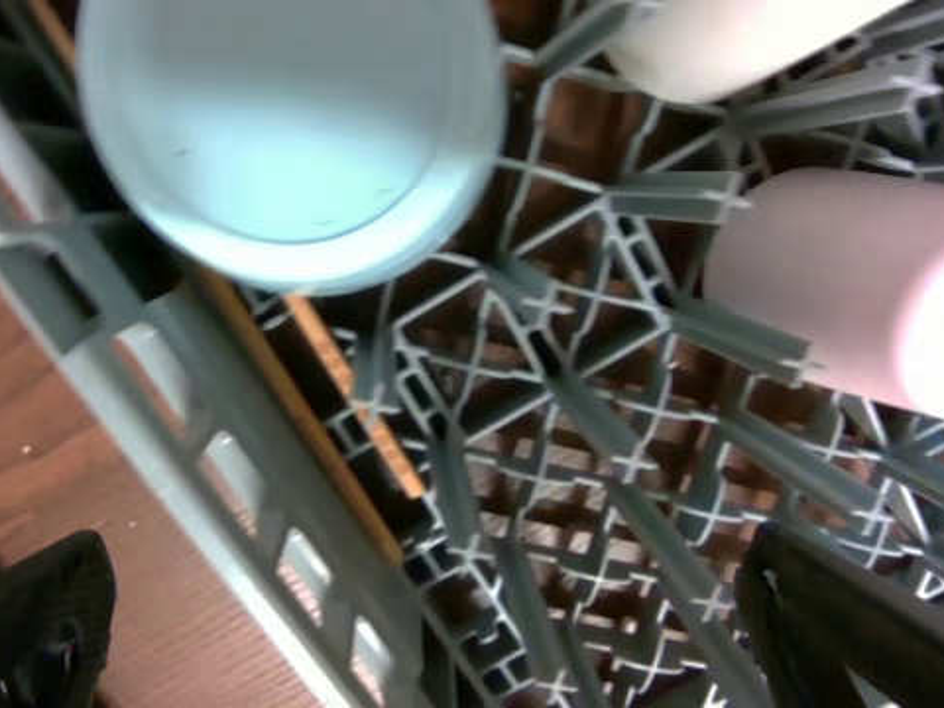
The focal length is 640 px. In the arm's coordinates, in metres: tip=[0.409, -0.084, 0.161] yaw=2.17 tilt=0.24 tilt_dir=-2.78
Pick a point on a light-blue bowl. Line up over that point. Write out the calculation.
Light-blue bowl: pixel (286, 126)
Where the gripper would land: (394, 362)
Gap right in the picture ≈ -0.026 m
Gap up in the picture ≈ 0.075 m
Picture right, in the arm's axes = (cos(yaw), sin(yaw)) = (cos(2.17), sin(2.17)) = (-0.564, 0.826)
Picture up, in the arm's axes = (-sin(yaw), cos(yaw)) = (-0.826, -0.564)
Move = gap right × picture right + gap up × picture up = -0.026 × (-0.564, 0.826) + 0.075 × (-0.826, -0.564) = (-0.047, -0.064) m
Target = tip + move = (0.409, -0.084) + (-0.047, -0.064) = (0.362, -0.148) m
Distance to move = √((-0.047)² + (-0.064)²) = 0.079 m
Lined up before moving (within 0.02 m)? 0.079 ≥ 0.02, so no
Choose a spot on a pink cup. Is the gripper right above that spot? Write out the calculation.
Pink cup: pixel (893, 286)
Where the gripper would land: (394, 362)
Gap right in the picture ≈ 0.124 m
Gap up in the picture ≈ 0.038 m
Picture right, in the arm's axes = (cos(yaw), sin(yaw)) = (cos(2.17), sin(2.17)) = (-0.564, 0.826)
Picture up, in the arm's axes = (-sin(yaw), cos(yaw)) = (-0.826, -0.564)
Move = gap right × picture right + gap up × picture up = 0.124 × (-0.564, 0.826) + 0.038 × (-0.826, -0.564) = (-0.101, 0.081) m
Target = tip + move = (0.409, -0.084) + (-0.101, 0.081) = (0.308, -0.003) m
Distance to move = √((-0.101)² + 0.081²) = 0.129 m
Lined up (within 0.02 m)? 0.129 ≥ 0.02, so no
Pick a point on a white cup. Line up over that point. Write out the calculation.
White cup: pixel (736, 38)
Where the gripper would land: (394, 362)
Gap right in the picture ≈ 0.092 m
Gap up in the picture ≈ 0.102 m
Picture right, in the arm's axes = (cos(yaw), sin(yaw)) = (cos(2.17), sin(2.17)) = (-0.564, 0.826)
Picture up, in the arm's axes = (-sin(yaw), cos(yaw)) = (-0.826, -0.564)
Move = gap right × picture right + gap up × picture up = 0.092 × (-0.564, 0.826) + 0.102 × (-0.826, -0.564) = (-0.136, 0.018) m
Target = tip + move = (0.409, -0.084) + (-0.136, 0.018) = (0.273, -0.066) m
Distance to move = √((-0.136)² + 0.018²) = 0.137 m
Lined up before moving (within 0.02 m)? 0.137 ≥ 0.02, so no
